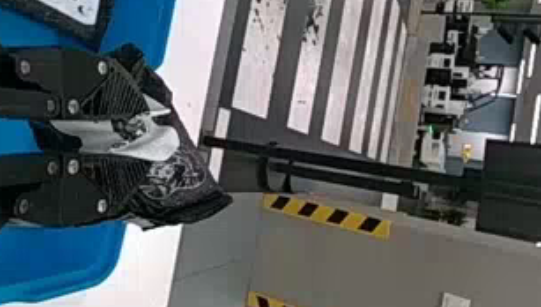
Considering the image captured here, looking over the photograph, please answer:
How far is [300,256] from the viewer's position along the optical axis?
232.4cm

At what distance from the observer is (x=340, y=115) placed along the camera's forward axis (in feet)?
12.059

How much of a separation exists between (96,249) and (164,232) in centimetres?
18.2

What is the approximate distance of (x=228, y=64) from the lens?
6.188 ft

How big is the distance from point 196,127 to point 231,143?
3.893 ft

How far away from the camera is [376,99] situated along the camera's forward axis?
16.135 feet

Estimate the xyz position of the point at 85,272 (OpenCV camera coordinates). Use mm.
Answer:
(-159, 102, 333)

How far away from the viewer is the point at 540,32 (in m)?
5.739

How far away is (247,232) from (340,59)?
186.4 centimetres

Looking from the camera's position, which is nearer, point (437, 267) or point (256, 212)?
point (437, 267)

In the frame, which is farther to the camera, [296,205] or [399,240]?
[296,205]

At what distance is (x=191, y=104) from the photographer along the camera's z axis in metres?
0.526

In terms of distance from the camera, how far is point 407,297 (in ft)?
6.739

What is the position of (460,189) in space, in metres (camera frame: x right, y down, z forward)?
(0.659, 0.124, 1.331)

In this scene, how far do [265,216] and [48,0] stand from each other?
87.42 inches

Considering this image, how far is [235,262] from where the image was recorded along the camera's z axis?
2246mm

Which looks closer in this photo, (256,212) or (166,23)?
(166,23)

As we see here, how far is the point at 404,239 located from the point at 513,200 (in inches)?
34.19

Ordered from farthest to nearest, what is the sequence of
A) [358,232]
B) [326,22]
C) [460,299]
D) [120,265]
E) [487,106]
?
1. [487,106]
2. [326,22]
3. [358,232]
4. [460,299]
5. [120,265]

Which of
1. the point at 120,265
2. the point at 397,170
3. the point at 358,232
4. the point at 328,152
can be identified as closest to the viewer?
the point at 120,265

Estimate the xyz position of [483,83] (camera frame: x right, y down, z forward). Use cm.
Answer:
(565.1, -185.2, 1003.0)

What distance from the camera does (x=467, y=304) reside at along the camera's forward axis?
193.7cm

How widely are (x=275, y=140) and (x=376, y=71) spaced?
2.666 meters
